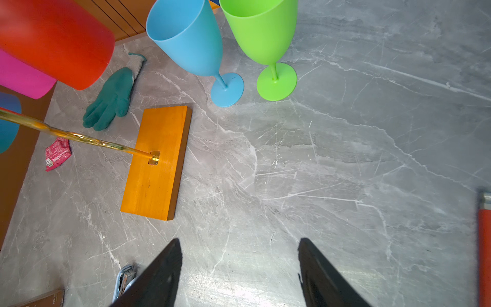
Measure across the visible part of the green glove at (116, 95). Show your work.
Actual size ≈ 21.8 cm
Opposite edges: (93, 128), (144, 57)
Apparent size = sqrt((144 - 93)^2 + (128 - 57)^2) = 87 px
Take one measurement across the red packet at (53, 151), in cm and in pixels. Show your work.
Actual size ≈ 6.4 cm
Opposite edges: (48, 146), (63, 162)
Apparent size = sqrt((63 - 48)^2 + (162 - 146)^2) = 22 px
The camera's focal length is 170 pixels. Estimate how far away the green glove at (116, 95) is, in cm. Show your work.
Depth = focal length * actual size / apparent size = 170 * 21.8 / 87 = 42.6 cm
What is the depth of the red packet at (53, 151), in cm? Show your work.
Depth = focal length * actual size / apparent size = 170 * 6.4 / 22 = 49.5 cm
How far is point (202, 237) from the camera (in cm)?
30.1
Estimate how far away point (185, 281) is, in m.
0.29
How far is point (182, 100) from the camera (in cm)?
39.3
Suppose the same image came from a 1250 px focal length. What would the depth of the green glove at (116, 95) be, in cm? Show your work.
Depth = focal length * actual size / apparent size = 1250 * 21.8 / 87 = 313.2 cm
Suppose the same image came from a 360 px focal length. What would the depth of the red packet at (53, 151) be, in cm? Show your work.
Depth = focal length * actual size / apparent size = 360 * 6.4 / 22 = 104.7 cm
